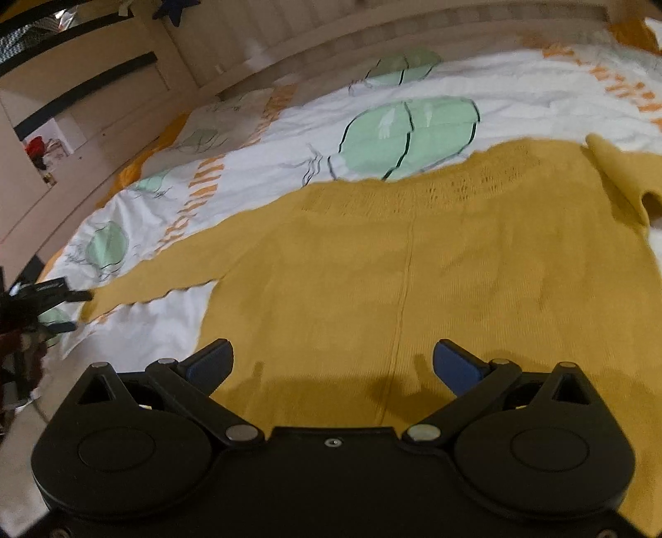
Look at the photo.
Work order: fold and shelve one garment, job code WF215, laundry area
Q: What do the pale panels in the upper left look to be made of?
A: They look like they are made of wood.
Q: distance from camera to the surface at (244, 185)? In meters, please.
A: 0.534
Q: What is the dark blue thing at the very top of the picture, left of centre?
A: It is a dark blue star-shaped object.
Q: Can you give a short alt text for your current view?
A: Yellow garment spread over leaf-patterned bedding
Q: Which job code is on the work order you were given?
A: The job code is WF215.
